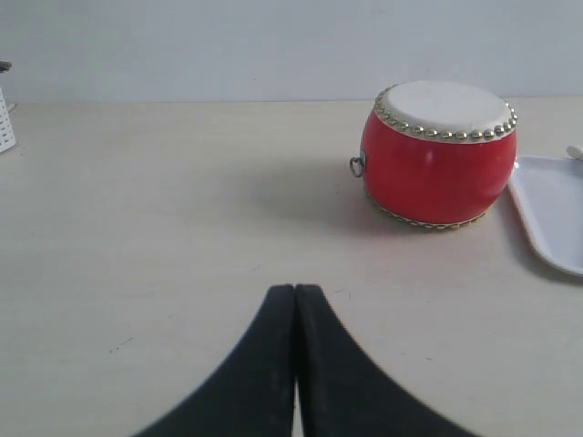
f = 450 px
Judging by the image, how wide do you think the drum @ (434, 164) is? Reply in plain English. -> Width-wise, the drum @ (434, 164) comes in at 13.4 centimeters.
